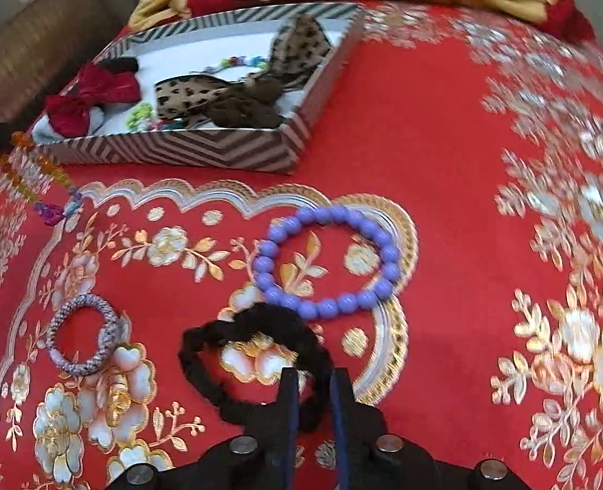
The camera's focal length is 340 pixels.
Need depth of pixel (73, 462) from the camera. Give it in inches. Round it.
5 inches
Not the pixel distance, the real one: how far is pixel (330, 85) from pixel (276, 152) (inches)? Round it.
3 inches
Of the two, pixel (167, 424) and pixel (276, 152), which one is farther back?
pixel (276, 152)
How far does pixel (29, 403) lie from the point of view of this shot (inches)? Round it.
6 inches
